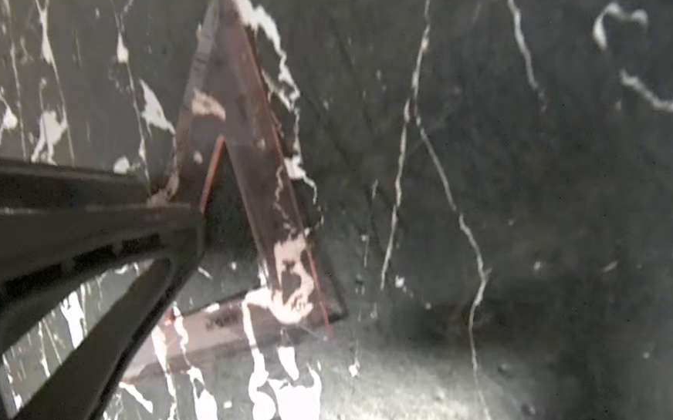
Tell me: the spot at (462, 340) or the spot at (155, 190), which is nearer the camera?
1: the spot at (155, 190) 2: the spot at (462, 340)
2
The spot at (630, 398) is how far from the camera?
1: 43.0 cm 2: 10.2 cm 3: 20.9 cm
2
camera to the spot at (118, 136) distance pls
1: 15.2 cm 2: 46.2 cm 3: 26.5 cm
1
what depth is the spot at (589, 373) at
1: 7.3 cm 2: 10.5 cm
2
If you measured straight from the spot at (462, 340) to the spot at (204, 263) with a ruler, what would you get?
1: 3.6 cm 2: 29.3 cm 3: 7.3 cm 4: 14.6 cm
3
